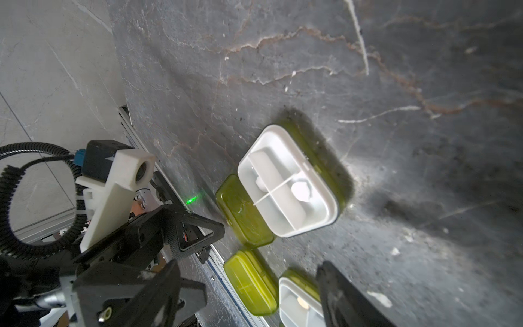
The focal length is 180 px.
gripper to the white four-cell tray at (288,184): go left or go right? right
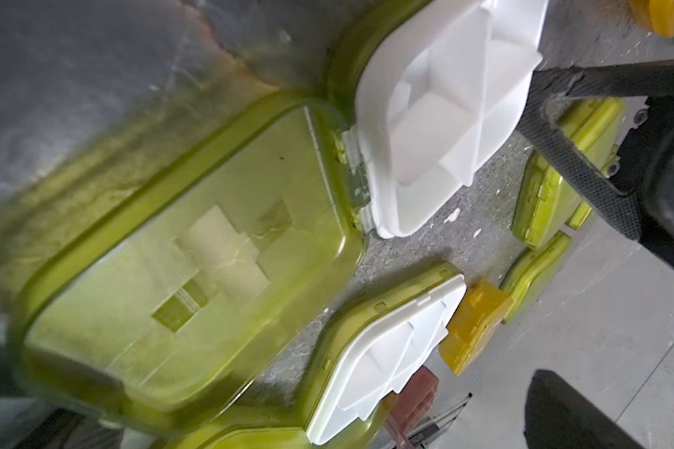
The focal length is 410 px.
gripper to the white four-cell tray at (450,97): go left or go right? right
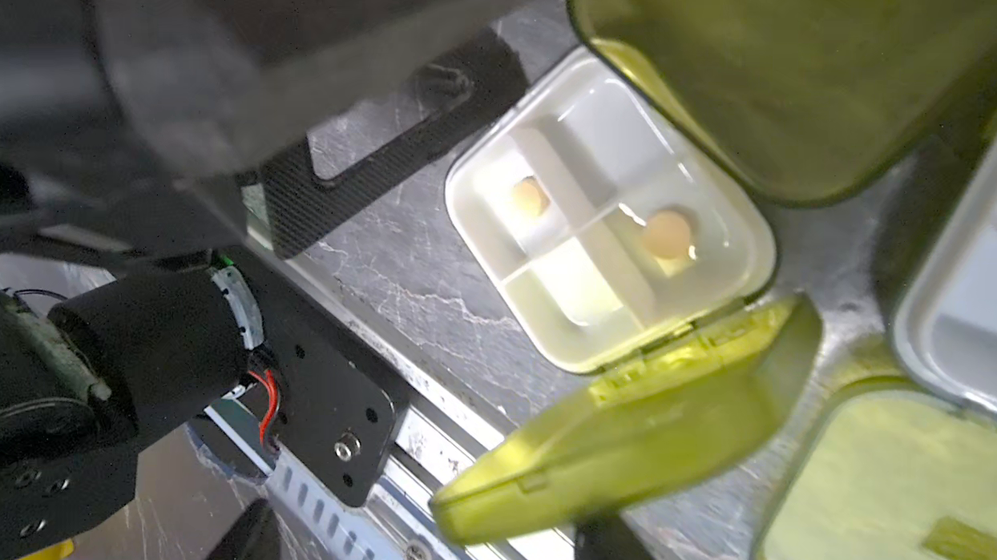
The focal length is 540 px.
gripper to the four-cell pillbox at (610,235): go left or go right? right
